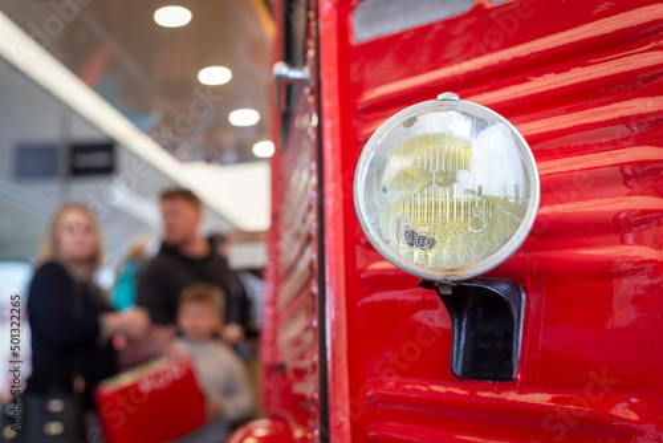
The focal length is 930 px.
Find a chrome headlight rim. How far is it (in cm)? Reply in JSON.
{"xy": [463, 269], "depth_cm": 87.3}
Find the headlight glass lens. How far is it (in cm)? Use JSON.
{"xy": [446, 190], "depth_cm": 87.3}
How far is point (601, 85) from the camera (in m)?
0.982
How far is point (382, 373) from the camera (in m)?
1.091
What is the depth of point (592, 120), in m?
0.985
